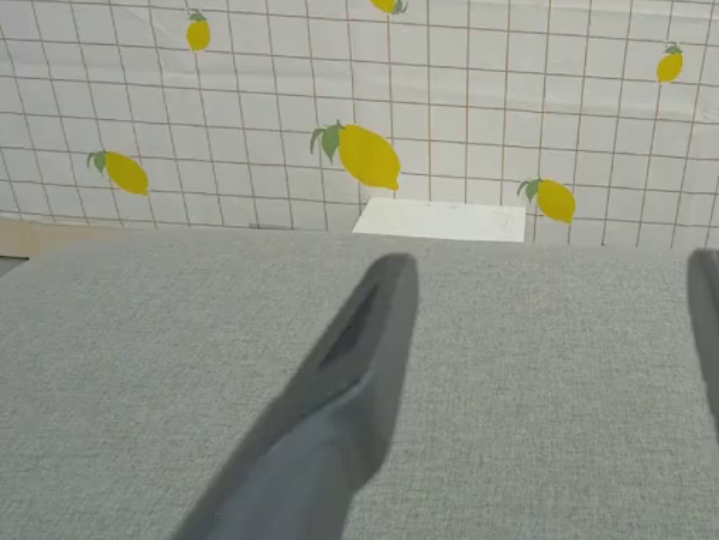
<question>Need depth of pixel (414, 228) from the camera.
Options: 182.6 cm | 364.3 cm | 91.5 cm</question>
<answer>91.5 cm</answer>
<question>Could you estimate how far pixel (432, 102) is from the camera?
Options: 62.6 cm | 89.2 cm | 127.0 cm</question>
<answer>89.2 cm</answer>
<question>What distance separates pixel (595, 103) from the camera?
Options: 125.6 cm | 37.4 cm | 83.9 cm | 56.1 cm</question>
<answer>83.9 cm</answer>
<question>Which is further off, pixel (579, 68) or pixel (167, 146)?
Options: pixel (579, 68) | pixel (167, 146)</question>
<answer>pixel (167, 146)</answer>
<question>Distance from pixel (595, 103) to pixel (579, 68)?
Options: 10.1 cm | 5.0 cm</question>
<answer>5.0 cm</answer>
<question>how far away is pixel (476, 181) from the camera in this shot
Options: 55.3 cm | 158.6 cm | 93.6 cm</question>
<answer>93.6 cm</answer>
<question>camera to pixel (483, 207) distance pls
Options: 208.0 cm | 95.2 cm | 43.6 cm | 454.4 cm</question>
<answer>95.2 cm</answer>
